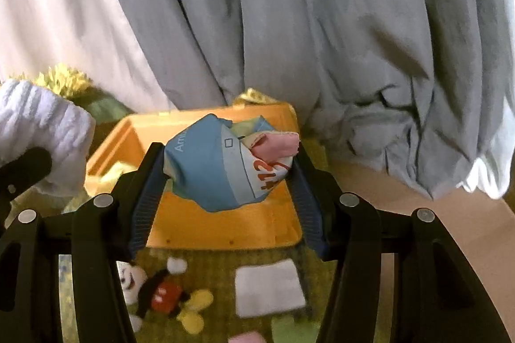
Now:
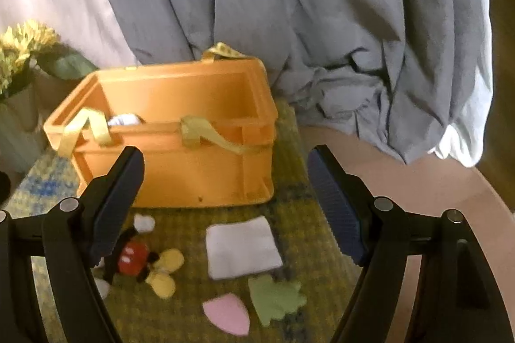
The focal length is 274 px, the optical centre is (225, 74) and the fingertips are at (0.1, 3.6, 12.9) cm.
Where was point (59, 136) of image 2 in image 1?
[95, 186]
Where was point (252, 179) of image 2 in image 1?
[280, 222]
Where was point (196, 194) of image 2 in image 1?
[227, 236]
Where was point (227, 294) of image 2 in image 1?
[252, 332]
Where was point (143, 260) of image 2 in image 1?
[174, 299]
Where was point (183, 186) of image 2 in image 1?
[214, 229]
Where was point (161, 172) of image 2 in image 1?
[193, 214]
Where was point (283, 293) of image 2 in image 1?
[303, 333]
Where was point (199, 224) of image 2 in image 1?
[228, 266]
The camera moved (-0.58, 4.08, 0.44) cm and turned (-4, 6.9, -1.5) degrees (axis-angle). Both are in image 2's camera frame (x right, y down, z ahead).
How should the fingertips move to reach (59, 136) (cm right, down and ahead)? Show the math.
In image 1: (95, 186)
Lens distortion: too large to triangulate
Estimated depth ≈ 28.4 cm
Right of the camera ≈ -20.3 cm
Down from the camera ≈ 7.6 cm
From the fingertips = (right, down, depth) - fingertips = (-20.3, 7.6, 28.4) - (0.1, 3.6, 12.9) = (-20.4, 4.0, 15.5) cm
If I closed now, would that point be between the fingertips? no
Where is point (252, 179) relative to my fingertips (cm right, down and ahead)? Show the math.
In image 1: (280, 222)
Lens distortion: too large to triangulate
Estimated depth ≈ 32.8 cm
Right of the camera ≈ 3.4 cm
Down from the camera ≈ 13.2 cm
From the fingertips = (right, down, depth) - fingertips = (3.4, 13.2, 32.8) - (0.1, 3.6, 12.9) = (3.3, 9.6, 19.9) cm
If I closed now, would that point be between the fingertips? no
